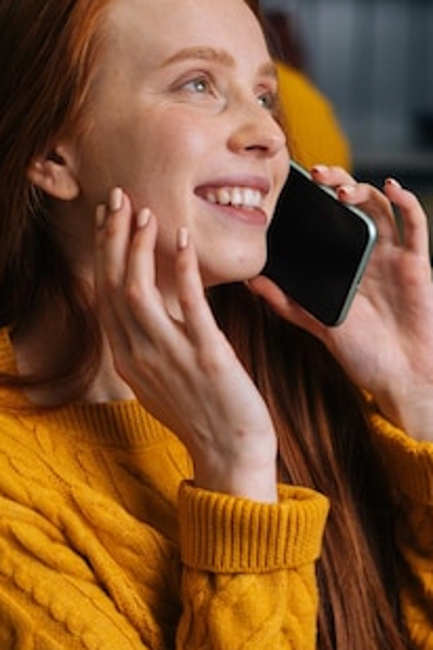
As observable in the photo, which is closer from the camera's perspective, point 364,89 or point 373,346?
point 373,346

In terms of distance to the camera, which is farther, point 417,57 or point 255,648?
point 417,57

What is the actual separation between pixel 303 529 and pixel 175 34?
0.37 meters

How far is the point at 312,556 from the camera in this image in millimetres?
1207

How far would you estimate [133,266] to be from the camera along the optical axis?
47.0 inches

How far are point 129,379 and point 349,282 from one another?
26cm

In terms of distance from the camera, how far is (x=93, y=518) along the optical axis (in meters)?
1.23

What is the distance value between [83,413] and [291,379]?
0.82 ft

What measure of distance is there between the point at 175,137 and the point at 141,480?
0.25 m

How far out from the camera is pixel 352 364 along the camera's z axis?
1456 mm

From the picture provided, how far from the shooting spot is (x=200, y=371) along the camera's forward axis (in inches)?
46.8

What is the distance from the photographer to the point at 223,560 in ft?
3.83

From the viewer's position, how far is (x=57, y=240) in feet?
4.44

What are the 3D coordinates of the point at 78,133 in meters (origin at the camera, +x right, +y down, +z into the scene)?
(-0.10, -0.14, 1.29)

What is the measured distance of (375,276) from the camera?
149 cm

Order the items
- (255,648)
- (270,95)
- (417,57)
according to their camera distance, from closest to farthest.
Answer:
(255,648) → (270,95) → (417,57)

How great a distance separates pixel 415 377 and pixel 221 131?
295mm

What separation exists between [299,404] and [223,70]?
1.04ft

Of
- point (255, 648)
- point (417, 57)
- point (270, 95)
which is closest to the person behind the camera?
point (255, 648)

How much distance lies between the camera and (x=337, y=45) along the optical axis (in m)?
3.56

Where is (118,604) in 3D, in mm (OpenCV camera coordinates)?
(-66, 188, 1199)

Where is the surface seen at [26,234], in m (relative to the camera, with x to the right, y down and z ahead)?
(-0.14, -0.07, 1.33)

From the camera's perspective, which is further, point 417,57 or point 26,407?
point 417,57
